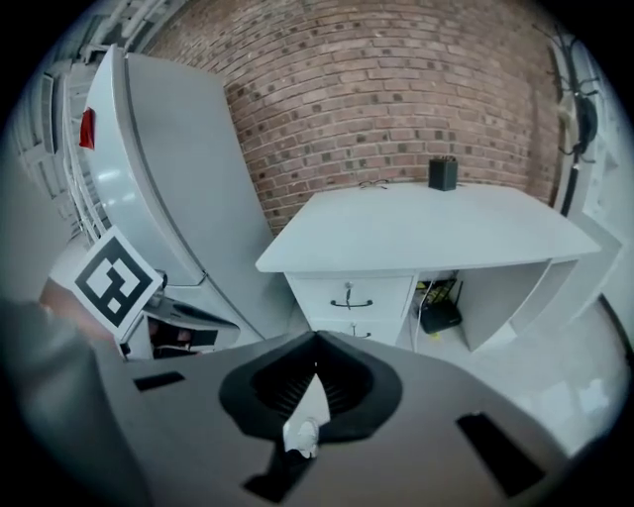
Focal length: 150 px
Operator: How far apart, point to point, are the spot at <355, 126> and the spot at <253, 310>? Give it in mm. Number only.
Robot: 970
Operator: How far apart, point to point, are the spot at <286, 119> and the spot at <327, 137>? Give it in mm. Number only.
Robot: 213
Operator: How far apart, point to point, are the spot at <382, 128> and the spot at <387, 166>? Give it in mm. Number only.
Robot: 180
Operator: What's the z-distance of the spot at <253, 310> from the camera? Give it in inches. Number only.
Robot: 26
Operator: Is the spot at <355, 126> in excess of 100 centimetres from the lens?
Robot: no
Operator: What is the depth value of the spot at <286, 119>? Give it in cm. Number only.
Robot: 55
